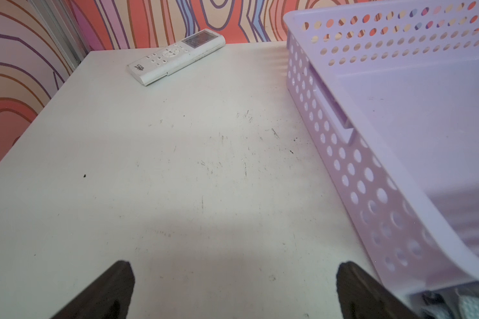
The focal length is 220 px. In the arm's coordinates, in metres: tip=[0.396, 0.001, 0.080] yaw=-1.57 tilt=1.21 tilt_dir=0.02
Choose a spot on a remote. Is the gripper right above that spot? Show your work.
Remote: pixel (176, 55)
Going straight down, the gripper lands at: (238, 305)
Offset right in the image: about -0.090 m
Offset up in the image: about 0.301 m
Image right, in the arm's axes = (cos(yaw), sin(yaw)) = (cos(-1.57), sin(-1.57)) = (0.001, -1.000)
Image up, in the arm's axes = (-sin(yaw), cos(yaw)) = (1.000, 0.001)
Move = offset right * image right + offset up * image up = -0.090 * (0.001, -1.000) + 0.301 * (1.000, 0.001) = (0.301, 0.090) m
Goal = tip + move = (0.396, 0.001) + (0.301, 0.090) = (0.697, 0.091) m
Length of the move = sqrt(0.301^2 + 0.090^2) = 0.314 m
Lined up (within 0.02 m)? 0.314 >= 0.02, so no
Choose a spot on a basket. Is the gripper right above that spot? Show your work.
Basket: pixel (425, 102)
Going straight down, the gripper lands at: (238, 305)
Offset right in the image: about 0.227 m
Offset up in the image: about 0.188 m
Image right, in the arm's axes = (cos(yaw), sin(yaw)) = (cos(-1.57), sin(-1.57)) = (0.001, -1.000)
Image up, in the arm's axes = (-sin(yaw), cos(yaw)) = (1.000, 0.001)
Move = offset right * image right + offset up * image up = 0.227 * (0.001, -1.000) + 0.188 * (1.000, 0.001) = (0.188, -0.227) m
Goal = tip + move = (0.396, 0.001) + (0.188, -0.227) = (0.584, -0.226) m
Length of the move = sqrt(0.188^2 + (-0.227)^2) = 0.295 m
Lined up (within 0.02 m)? 0.295 >= 0.02, so no
